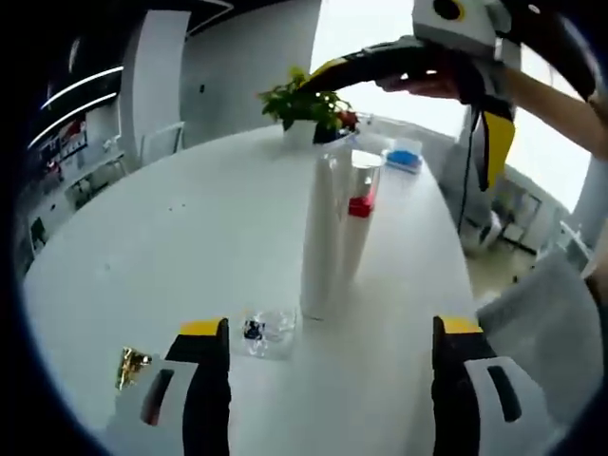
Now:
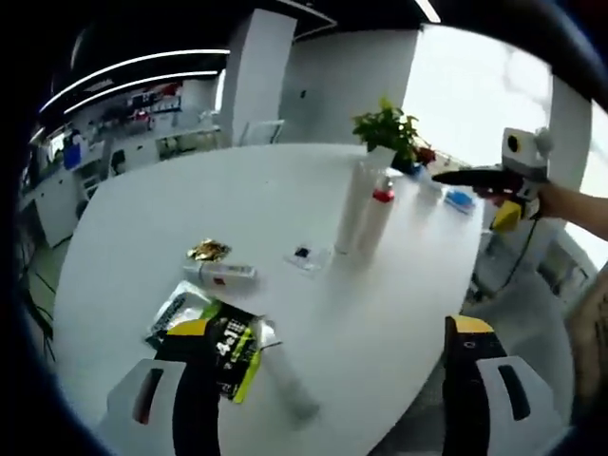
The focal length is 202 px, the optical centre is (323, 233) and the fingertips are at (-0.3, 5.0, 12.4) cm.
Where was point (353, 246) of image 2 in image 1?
[331, 303]
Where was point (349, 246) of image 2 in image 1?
[325, 306]
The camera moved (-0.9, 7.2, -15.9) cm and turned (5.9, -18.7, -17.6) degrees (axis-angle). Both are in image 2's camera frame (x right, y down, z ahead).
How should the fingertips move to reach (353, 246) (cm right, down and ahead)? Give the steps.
Same point in image 1: (331, 303)
Lens distortion: small
Without the rotation = (331, 303) rotated by (-5.9, 18.7, 17.6) degrees = (373, 341)
Disparity in y = 341 - 246 = 95 px
Pixels from centre = 341 - 233 = 108 px
Depth = (focal length × move down - pixels from centre × move ahead) / disparity = (202 × 7.2 - 108 × (-15.9)) / 95 = (1454.4 - (-1717.2)) / 95 = 3171.6 / 95 = 33.4 cm
Right of the camera = (x - centre x) × depth / focal length = (353 - 323) × 33.4 / 202 = 5.0 cm
Down from the camera = (y - centre y) × depth / focal length = (246 - 233) × 33.4 / 202 = 2.1 cm
From the fingertips = (right, down, depth) - fingertips = (5.0, 2.1, 33.4) - (-0.3, 5.0, 12.4) = (5.3, -2.9, 21.0) cm
Would the fingertips close on that exact spot? no
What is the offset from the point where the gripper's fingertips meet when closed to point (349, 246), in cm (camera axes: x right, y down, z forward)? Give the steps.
Same point in image 1: (325, 306)
Lens distortion: small
Without the rotation = (325, 306) rotated by (-5.9, 18.7, 17.6) degrees = (366, 341)
Disparity in y = 341 - 246 = 95 px
Pixels from centre = 341 - 233 = 108 px
Depth = (focal length × move down - pixels from centre × move ahead) / disparity = (202 × 7.2 - 108 × (-15.9)) / 95 = (1454.4 - (-1717.2)) / 95 = 3171.6 / 95 = 33.4 cm
Right of the camera = (x - centre x) × depth / focal length = (349 - 323) × 33.4 / 202 = 4.3 cm
Down from the camera = (y - centre y) × depth / focal length = (246 - 233) × 33.4 / 202 = 2.1 cm
From the fingertips = (right, down, depth) - fingertips = (4.3, 2.1, 33.4) - (-0.3, 5.0, 12.4) = (4.6, -2.9, 21.0) cm
Would the fingertips close on that exact spot? no
